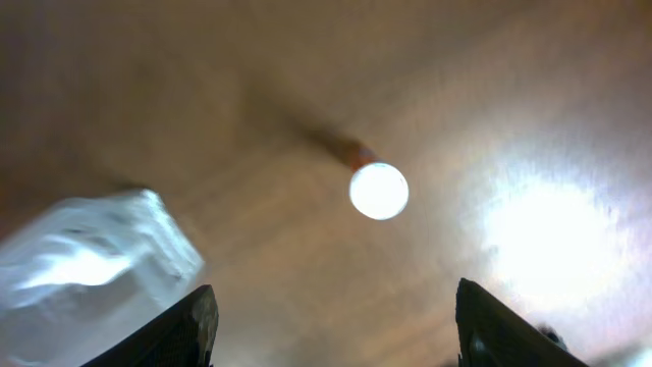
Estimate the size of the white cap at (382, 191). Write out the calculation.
Actual span ≈ 3.7 cm
Endpoints: (349, 191), (408, 191)
Span in pixels = 408 - 349 = 59 px
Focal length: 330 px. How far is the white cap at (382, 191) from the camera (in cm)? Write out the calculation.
Distance from the camera = focal length × actual span / span in pixels = 330 × 3.7 / 59 = 20.7 cm
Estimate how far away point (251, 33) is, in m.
0.321
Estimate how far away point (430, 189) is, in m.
0.346
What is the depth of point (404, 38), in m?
0.317
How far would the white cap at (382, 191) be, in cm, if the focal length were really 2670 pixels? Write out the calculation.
Distance from the camera = focal length × actual span / span in pixels = 2670 × 3.7 / 59 = 167.4 cm
